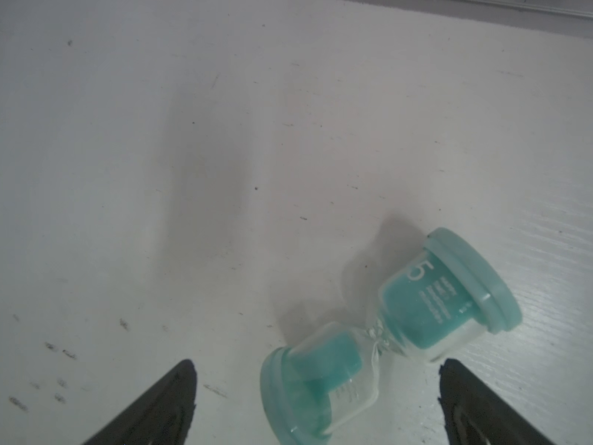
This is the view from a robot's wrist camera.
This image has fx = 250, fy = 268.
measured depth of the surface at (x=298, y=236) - 144 mm.
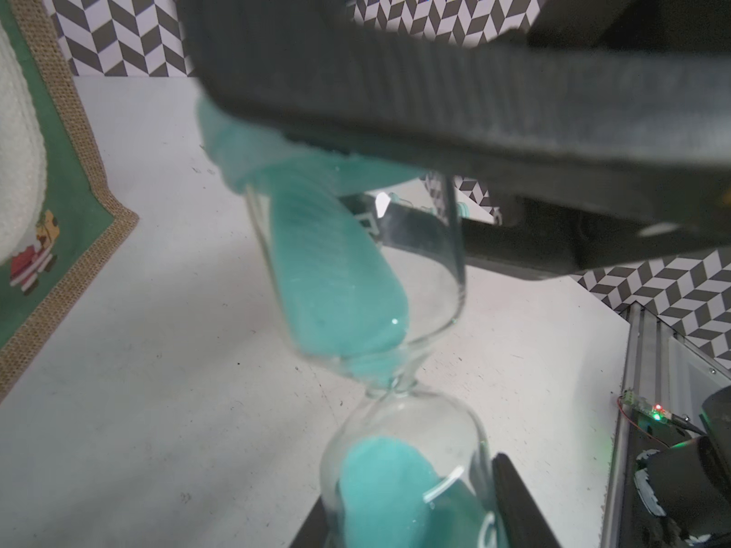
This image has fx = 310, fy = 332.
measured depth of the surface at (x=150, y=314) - 254 mm.
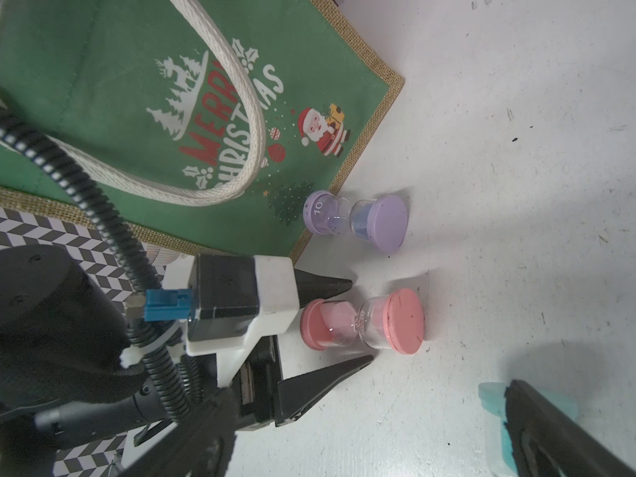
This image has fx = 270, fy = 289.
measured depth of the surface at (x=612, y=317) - 120 mm.
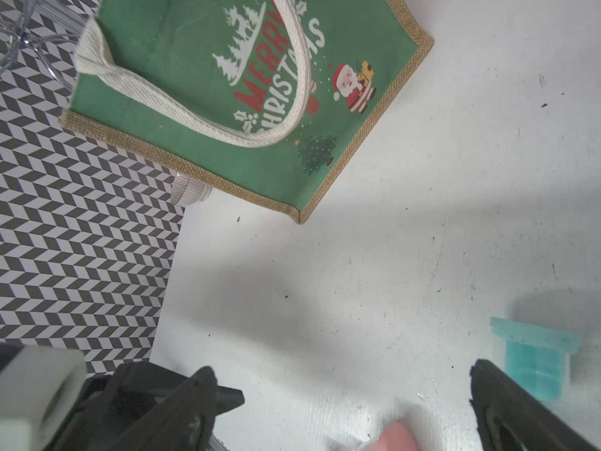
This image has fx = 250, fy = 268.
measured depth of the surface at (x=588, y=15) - 181 mm.
